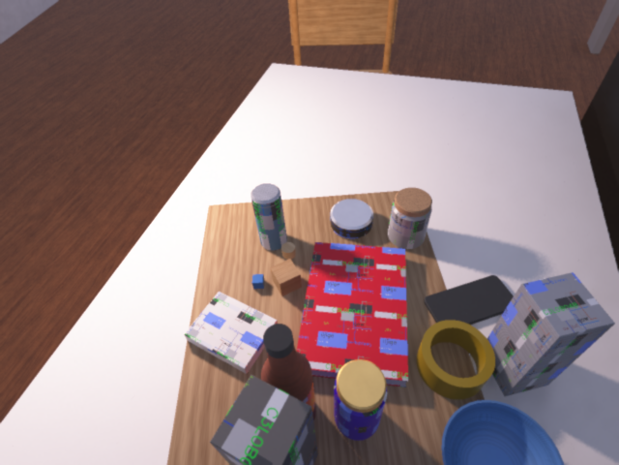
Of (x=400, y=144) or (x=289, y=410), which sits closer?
(x=289, y=410)

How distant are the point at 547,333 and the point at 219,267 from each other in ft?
1.756

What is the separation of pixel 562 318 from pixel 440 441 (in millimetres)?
232

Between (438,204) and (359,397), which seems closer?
(359,397)

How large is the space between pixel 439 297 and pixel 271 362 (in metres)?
0.367

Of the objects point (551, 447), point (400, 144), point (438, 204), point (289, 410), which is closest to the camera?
point (289, 410)

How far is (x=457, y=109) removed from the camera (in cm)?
105.9

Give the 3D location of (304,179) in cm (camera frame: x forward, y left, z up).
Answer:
(90.1, 1.2, 12.1)

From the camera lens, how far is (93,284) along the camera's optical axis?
159.5 cm

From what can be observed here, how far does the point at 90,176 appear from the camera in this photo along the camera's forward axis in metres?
2.055

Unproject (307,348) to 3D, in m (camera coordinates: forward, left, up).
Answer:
(0.603, 0.004, -0.177)

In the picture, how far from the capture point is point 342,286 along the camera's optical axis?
0.674m

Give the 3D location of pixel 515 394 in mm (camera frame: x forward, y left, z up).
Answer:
(567, -298, -234)

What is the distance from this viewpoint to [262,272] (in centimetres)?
73.2

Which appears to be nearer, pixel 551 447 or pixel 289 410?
pixel 289 410

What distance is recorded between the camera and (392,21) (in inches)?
60.76

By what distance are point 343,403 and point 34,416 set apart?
468 mm

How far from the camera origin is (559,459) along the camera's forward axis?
469 mm

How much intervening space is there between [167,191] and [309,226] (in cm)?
135.7

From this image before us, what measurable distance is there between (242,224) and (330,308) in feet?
0.924

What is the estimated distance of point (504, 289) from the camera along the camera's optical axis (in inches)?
26.55

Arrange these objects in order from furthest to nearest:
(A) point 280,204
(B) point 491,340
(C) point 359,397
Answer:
(A) point 280,204
(B) point 491,340
(C) point 359,397

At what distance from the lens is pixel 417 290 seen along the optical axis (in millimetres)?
691
